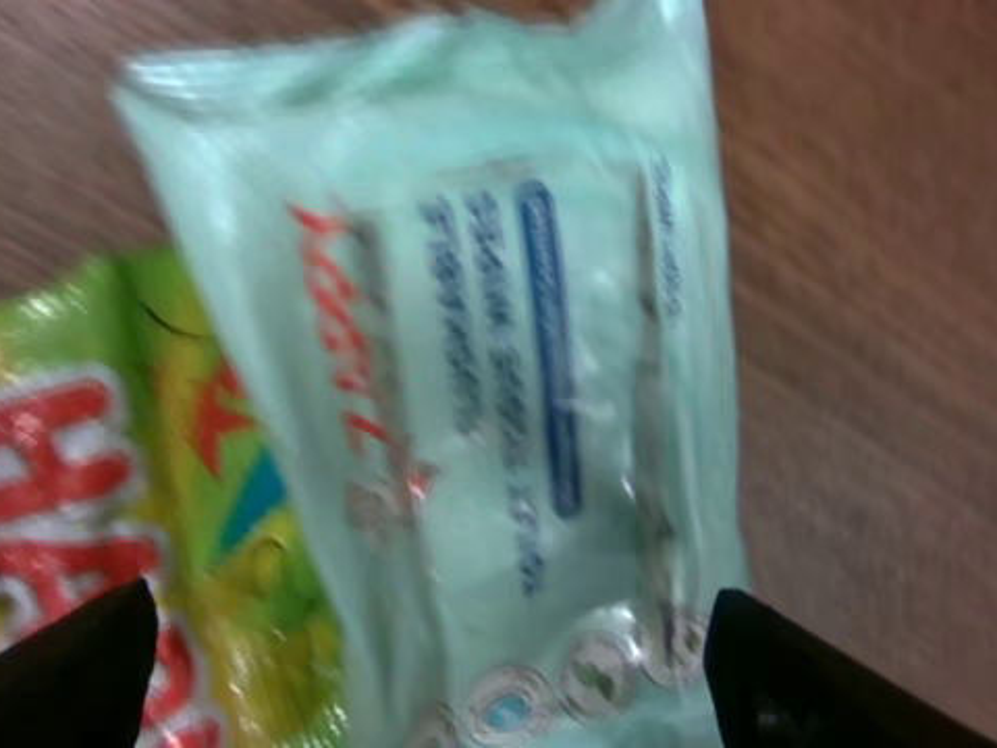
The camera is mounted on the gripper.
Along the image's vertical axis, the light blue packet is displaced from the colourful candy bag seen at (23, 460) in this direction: up.
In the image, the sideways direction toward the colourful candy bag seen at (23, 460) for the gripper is left.
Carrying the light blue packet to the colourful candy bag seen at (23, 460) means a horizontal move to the left in the frame.
